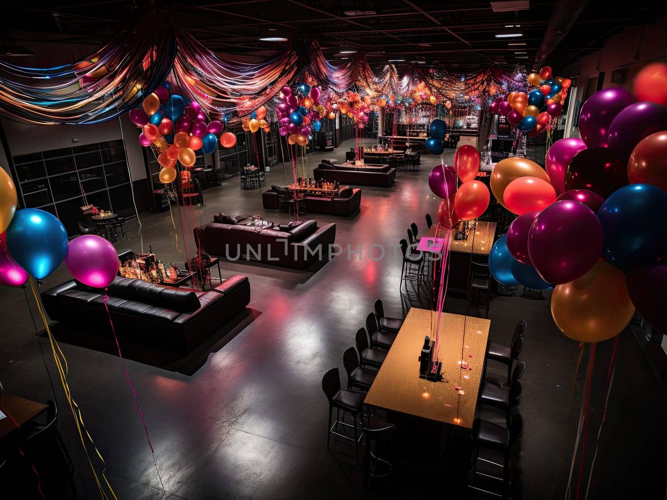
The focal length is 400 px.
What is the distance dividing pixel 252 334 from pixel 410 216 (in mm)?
6829

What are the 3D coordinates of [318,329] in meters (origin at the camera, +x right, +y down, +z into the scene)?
(-0.22, 1.20, 6.07)

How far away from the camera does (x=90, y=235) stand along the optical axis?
321cm

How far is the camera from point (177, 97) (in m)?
5.76

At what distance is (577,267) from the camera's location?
188cm

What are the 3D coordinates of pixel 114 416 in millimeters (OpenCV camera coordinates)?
(-2428, 1846, 4435)

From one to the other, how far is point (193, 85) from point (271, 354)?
3.65 meters

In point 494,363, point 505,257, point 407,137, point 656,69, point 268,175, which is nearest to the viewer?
point 656,69

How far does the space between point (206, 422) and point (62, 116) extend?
3.24 metres

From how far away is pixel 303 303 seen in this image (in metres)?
6.85

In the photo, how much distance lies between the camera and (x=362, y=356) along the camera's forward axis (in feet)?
15.4

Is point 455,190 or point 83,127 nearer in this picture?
point 455,190

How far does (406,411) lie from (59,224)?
10.1 ft

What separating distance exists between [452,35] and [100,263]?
790cm

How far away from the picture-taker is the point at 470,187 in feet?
11.3

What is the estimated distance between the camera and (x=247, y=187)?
49.2 feet

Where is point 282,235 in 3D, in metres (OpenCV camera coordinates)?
(-1.03, -0.28, 8.07)

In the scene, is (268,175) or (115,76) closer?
(115,76)

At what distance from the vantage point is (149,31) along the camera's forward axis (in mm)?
3524

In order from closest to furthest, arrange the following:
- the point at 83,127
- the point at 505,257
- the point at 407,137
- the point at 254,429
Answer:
1. the point at 505,257
2. the point at 254,429
3. the point at 83,127
4. the point at 407,137

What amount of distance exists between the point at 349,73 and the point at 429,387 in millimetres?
6597

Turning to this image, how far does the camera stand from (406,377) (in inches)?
153

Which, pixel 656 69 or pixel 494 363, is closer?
pixel 656 69
